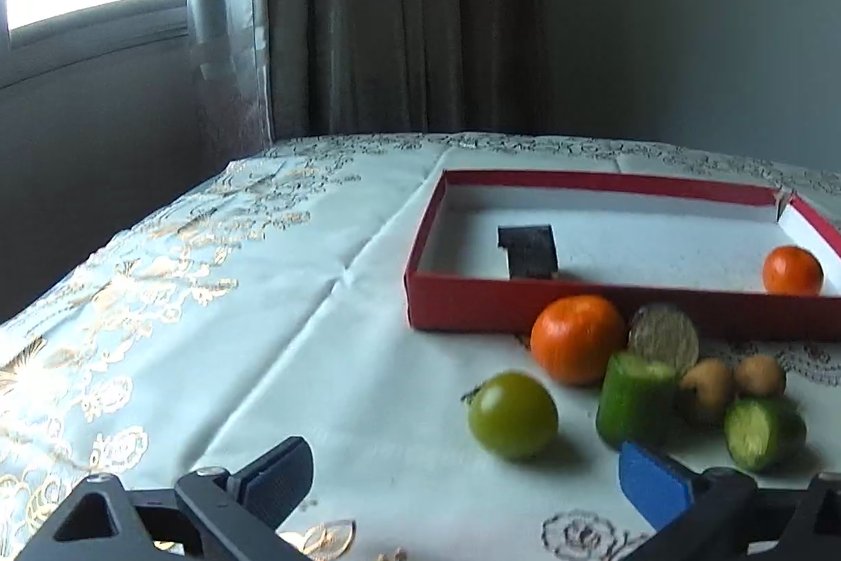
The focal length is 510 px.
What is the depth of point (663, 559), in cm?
6.6
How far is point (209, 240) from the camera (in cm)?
39.7
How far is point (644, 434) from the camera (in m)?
0.197
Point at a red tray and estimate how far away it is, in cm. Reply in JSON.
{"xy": [687, 244], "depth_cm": 37.1}
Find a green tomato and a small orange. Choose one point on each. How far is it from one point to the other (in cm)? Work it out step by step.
Green tomato: at (513, 411), depth ≈ 19.1 cm
Small orange: at (577, 334), depth ≈ 22.6 cm
Difference in the image plane ≈ 4.3 cm
Depth difference = 22.6 - 19.1 = 3.5 cm
Distance = √(difference in the image plane² + depth difference²) = √(4.3² + 3.5²) = 5.5 cm
